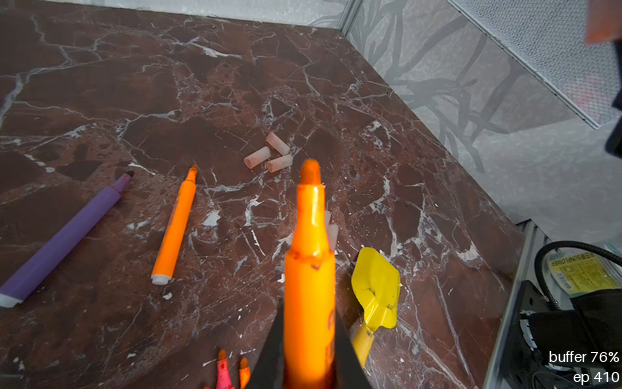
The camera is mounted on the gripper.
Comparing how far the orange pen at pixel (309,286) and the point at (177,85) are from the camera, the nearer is the orange pen at pixel (309,286).
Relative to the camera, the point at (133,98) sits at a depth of 27.7 cm.
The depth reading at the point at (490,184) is 57.8 cm.
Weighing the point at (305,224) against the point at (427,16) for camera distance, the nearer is the point at (305,224).
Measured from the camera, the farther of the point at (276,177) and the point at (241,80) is the point at (241,80).
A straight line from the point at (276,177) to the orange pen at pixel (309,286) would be 25.2 cm long.
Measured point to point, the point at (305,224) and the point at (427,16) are 71.7 cm apart.
